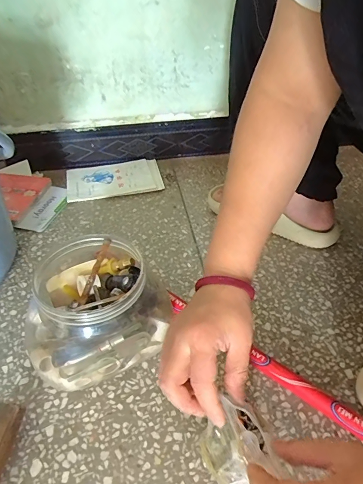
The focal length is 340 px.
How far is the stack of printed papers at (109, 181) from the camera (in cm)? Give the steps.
Opposite edges: (66, 187), (160, 173)
True span ≈ 21.5 cm
Span in pixels = √((160 - 66)² + (187 - 173)²) = 95 px
Depth = focal length · true span / span in pixels = 340 · 21.5 / 95 = 76.9 cm
